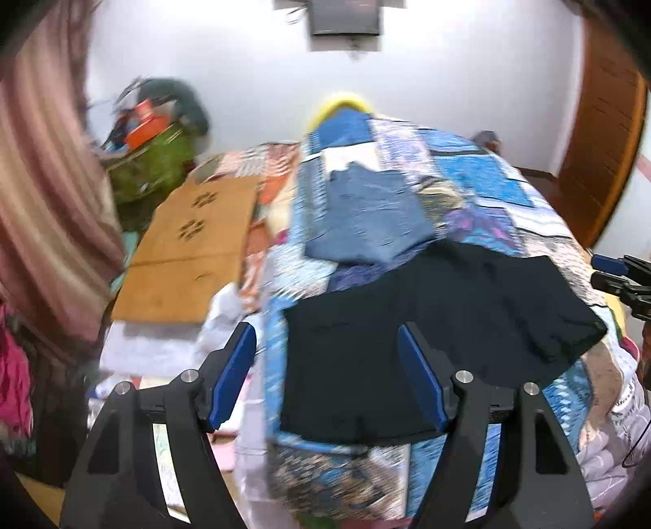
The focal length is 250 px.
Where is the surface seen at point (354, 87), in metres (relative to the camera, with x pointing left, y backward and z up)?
(-0.169, -1.233, 1.059)

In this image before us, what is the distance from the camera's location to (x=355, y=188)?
0.564 metres

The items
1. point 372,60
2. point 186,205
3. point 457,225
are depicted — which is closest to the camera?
point 457,225

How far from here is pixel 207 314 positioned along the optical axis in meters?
0.417

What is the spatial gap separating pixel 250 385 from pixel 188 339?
21.3cm

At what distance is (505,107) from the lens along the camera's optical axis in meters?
1.235

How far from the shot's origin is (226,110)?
4.119 ft

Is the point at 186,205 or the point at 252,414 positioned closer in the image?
the point at 252,414

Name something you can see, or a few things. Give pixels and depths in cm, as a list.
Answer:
- black pants [448, 318]: 26.2 cm
- green bag [151, 167]: 102.8 cm
- flat cardboard sheet [191, 244]: 53.9 cm

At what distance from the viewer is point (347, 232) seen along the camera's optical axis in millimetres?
468

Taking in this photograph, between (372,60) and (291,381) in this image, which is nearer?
(291,381)

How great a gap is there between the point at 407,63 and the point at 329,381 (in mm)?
1655

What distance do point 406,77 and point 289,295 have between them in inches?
60.59

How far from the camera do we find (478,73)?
3.520 feet

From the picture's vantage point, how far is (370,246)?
17.39 inches

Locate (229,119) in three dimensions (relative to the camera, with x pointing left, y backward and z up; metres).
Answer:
(0.615, -1.302, 0.904)

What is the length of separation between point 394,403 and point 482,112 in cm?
194.7

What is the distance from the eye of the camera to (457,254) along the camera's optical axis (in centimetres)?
31.5
